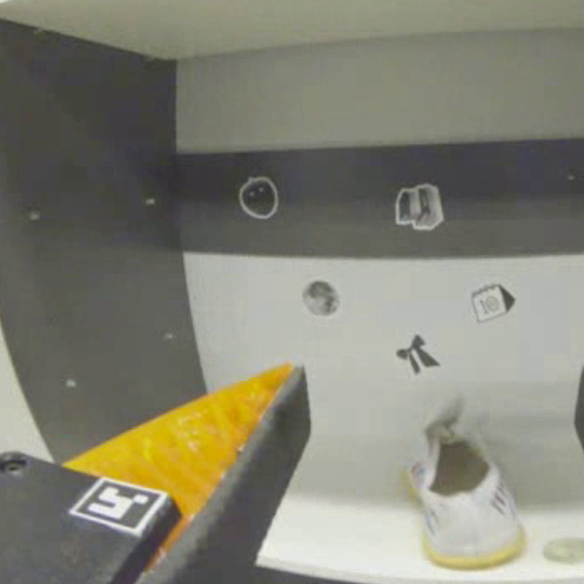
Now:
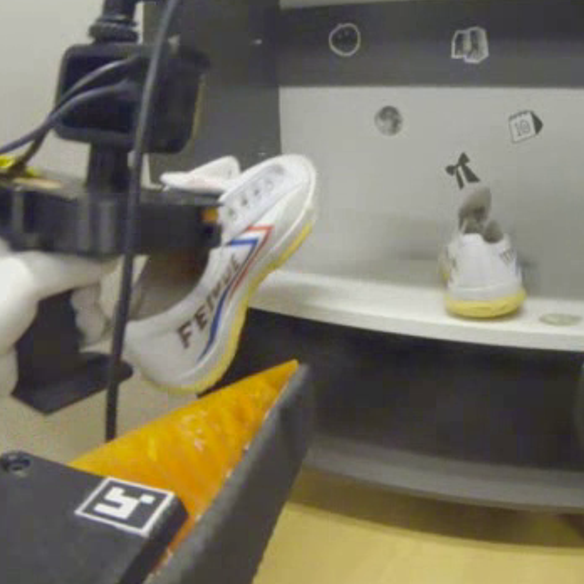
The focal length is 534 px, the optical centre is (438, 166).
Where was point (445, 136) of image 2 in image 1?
[393, 317]
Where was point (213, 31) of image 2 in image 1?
[88, 188]
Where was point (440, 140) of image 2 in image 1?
[387, 321]
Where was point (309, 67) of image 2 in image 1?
[218, 231]
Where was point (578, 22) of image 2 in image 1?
[559, 172]
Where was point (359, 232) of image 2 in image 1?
hidden
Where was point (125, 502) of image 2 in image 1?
on the gripper
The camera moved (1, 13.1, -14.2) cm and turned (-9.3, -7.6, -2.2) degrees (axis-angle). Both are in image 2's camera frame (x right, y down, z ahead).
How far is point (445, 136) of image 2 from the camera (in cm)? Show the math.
Match in image 1: (393, 317)
Lens distortion: too large to triangulate
Estimated depth ≈ 68.1 cm
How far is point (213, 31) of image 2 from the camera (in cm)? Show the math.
Match in image 1: (88, 188)
Lens distortion: too large to triangulate
Estimated depth ≈ 57.3 cm
